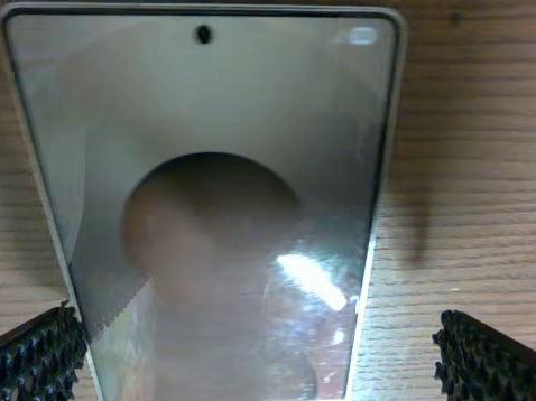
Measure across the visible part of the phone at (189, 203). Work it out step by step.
Real span: about 8.2 cm
Edges: (44, 203), (376, 203)
Span in the image = 376 - 44 = 332 px
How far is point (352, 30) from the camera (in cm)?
7.2
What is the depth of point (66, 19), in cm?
6.8
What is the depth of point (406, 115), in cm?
8.6
